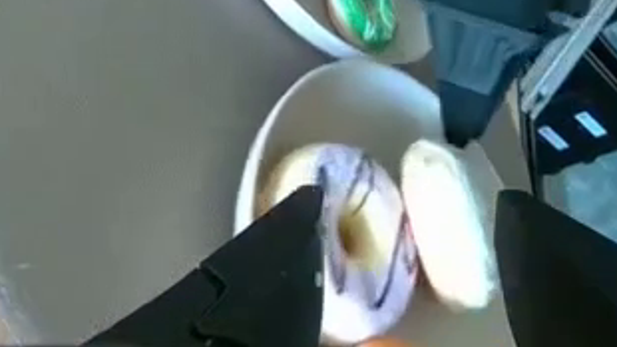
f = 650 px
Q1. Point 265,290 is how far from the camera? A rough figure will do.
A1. Point 265,290 sits 7 cm from the camera.

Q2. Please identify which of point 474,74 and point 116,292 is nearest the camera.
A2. Looking at point 474,74 and point 116,292, what sits nearer the lens is point 116,292.

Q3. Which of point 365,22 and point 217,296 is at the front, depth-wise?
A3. Of point 365,22 and point 217,296, nearest the camera position is point 217,296.

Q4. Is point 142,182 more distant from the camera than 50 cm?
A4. No

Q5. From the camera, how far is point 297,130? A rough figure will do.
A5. The distance from the camera to point 297,130 comes out to 29 cm.

